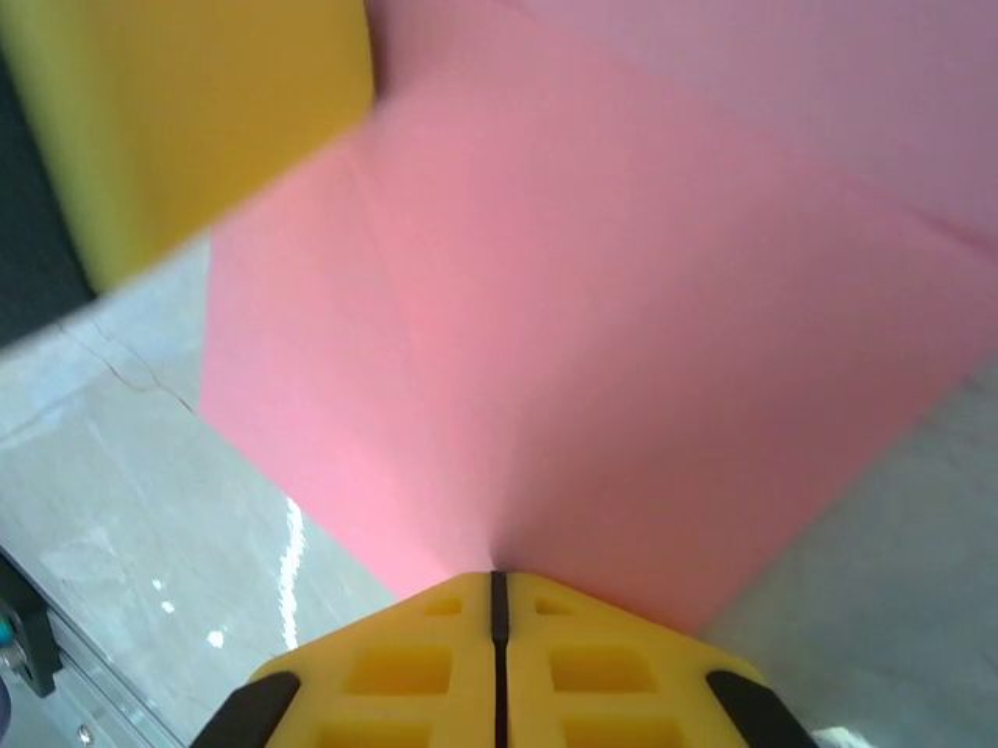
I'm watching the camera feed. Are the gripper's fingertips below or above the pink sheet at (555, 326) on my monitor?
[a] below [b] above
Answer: a
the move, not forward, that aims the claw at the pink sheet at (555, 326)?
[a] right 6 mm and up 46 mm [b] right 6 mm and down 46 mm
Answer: a
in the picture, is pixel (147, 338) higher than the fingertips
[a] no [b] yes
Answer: b
